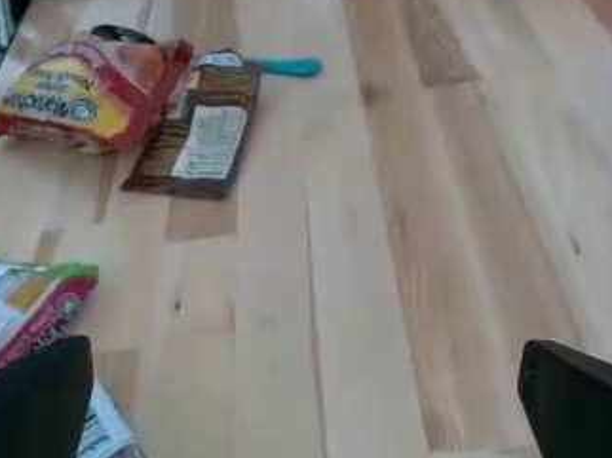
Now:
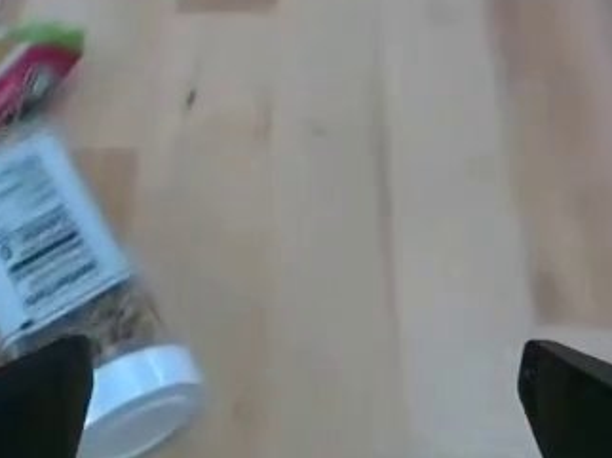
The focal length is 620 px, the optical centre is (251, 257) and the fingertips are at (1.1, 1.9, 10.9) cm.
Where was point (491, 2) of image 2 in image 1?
[389, 213]
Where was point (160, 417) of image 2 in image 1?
out of view
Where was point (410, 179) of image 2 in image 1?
[335, 352]
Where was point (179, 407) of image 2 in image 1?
out of view
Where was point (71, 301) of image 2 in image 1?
out of view
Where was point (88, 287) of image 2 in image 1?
[102, 452]
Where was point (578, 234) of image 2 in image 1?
[453, 378]
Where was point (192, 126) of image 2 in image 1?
[178, 328]
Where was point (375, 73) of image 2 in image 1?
[308, 275]
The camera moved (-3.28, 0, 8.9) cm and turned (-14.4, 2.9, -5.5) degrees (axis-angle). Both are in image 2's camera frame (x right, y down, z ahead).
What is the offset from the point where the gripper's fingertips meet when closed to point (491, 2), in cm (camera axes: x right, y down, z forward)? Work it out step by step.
Match in image 1: (389, 213)
Lens distortion: small
With the camera's turn undone = (389, 213) rotated by (14.4, -2.9, 5.5) degrees = (374, 64)
Parallax in x = 374 − 491 = -117 px
Pixels from centre = 374 − 251 = 123 px
Depth = (focal length × move right − pixels from centre × move ahead) / parallax = (620 × (-3.28) − 123 × 8.9) / (-117) = (-2033.6 − 1094.7) / (-117) = -3128.3 / (-117) = 26.7 cm
Right of the camera = (x − centre x) × depth / focal length = (491 − 251) × 26.7 / 620 = 10.3 cm
Down from the camera = (y − centre y) × depth / focal length = (2 − 257) × 26.7 / 620 = -11.0 cm
Offset = (right, down, depth) − fingertips = (10.3, -11.0, 26.7) − (1.1, 1.9, 10.9) = (9.2, -12.9, 15.8) cm
Between the fingers? no
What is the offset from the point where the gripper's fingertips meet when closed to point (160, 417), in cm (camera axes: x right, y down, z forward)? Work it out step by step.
Match in image 1: out of view, so can't triangulate
Depth ≈ 17.1 cm
Right of the camera = (x − centre x) × depth / focal length = (160 − 251) × 17.1 / 620 = -2.5 cm
Down from the camera = (y − centre y) × depth / focal length = (417 − 257) × 17.1 / 620 = 4.4 cm
Offset = (right, down, depth) − fingertips = (-2.5, 4.4, 17.1) − (1.1, 1.9, 10.9) = (-3.6, 2.5, 6.2) cm
Between the fingers? no
